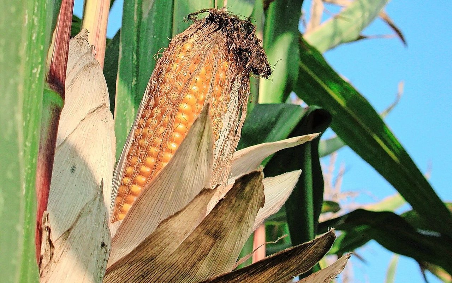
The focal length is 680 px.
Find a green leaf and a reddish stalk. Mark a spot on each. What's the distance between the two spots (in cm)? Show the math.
Green leaf: pixel (285, 161), depth ≈ 64.8 cm
Reddish stalk: pixel (259, 243), depth ≈ 60.9 cm
Difference across the image ≈ 7.8 cm
Depth difference = 64.8 - 60.9 = 3.9 cm
Straight-line distance = √(difference across the image² + depth difference²) = √(7.8² + 3.9²) = 8.7 cm
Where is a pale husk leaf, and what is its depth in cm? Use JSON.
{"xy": [82, 140], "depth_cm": 42.0}
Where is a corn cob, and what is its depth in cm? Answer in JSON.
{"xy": [183, 101], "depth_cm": 50.1}
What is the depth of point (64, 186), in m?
0.389
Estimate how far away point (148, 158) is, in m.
0.485
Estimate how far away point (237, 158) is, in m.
0.513
